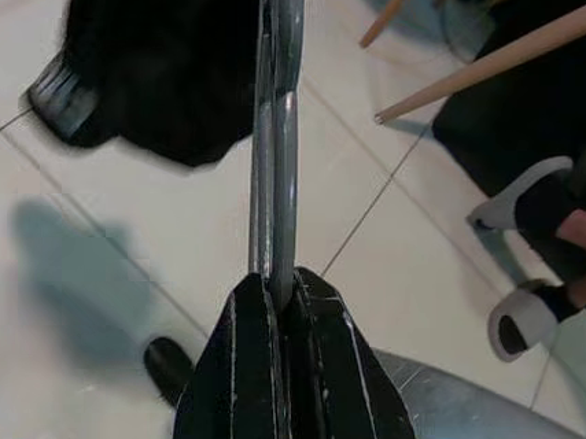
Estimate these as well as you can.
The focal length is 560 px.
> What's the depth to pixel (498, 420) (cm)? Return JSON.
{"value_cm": 32}
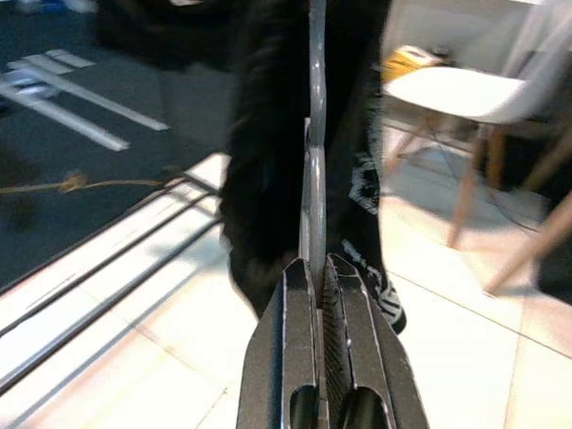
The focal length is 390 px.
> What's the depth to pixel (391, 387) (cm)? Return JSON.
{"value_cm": 7}
